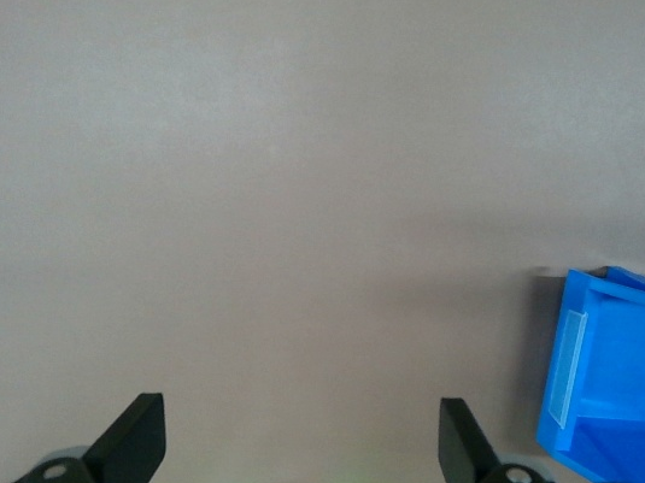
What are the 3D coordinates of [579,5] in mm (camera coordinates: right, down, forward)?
(298, -274, 537)

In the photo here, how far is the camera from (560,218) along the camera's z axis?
1.913 ft

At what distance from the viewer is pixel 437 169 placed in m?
0.582

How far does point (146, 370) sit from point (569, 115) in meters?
0.652

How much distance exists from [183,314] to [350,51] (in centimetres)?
40.6

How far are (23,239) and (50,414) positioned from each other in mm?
264

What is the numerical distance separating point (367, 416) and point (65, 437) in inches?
17.69

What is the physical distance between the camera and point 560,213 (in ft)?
1.910

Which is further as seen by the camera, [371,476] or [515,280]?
[371,476]

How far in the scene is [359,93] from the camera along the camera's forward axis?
22.45 inches

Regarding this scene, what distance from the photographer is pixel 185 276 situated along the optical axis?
2.071 feet

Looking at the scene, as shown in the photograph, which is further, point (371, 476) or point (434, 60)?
point (371, 476)

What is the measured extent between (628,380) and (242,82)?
2.083ft

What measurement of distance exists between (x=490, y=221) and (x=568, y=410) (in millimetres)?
252

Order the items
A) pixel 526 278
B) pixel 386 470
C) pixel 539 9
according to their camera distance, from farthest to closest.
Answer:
pixel 386 470, pixel 526 278, pixel 539 9

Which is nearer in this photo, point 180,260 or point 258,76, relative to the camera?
point 258,76

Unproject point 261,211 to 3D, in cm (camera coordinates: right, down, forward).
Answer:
(-7.9, -3.9, 60.7)

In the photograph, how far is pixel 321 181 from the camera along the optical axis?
0.595 meters

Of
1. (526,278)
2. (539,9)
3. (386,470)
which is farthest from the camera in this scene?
(386,470)

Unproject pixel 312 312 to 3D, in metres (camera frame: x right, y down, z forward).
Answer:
(-0.013, 0.096, 0.630)

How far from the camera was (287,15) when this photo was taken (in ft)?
1.825

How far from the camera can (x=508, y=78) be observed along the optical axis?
0.557 m

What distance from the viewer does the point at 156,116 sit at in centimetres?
59.1
